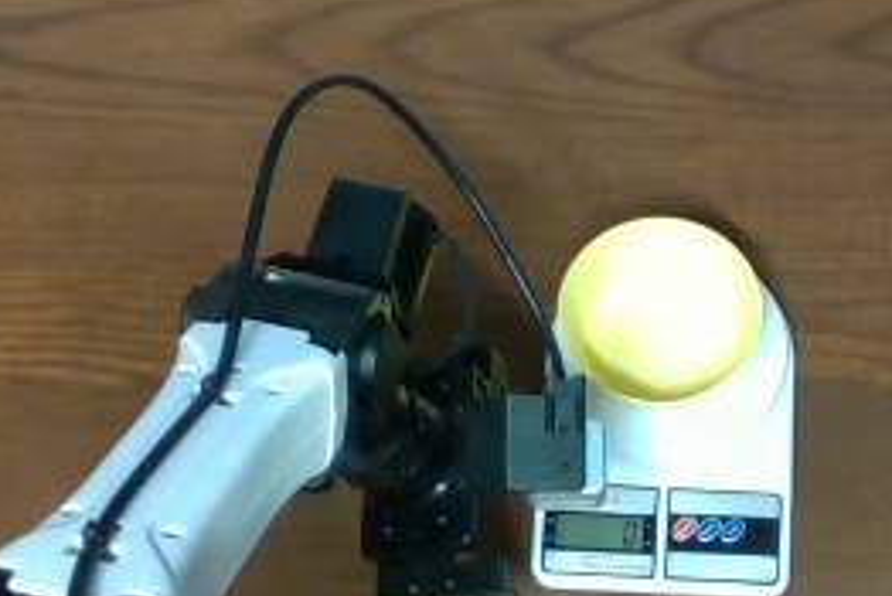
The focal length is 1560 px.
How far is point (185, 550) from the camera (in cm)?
50.9
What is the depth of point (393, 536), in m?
0.794
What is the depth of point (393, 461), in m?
0.747
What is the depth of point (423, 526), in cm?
78.8
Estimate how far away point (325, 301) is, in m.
0.641
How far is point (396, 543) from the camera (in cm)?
79.2
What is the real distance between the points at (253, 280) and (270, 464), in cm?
10.6
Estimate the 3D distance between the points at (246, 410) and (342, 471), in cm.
17.2
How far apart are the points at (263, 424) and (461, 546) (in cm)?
21.9
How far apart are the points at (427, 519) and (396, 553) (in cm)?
2.3
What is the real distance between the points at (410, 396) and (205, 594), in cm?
23.4
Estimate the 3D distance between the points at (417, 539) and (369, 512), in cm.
3.5
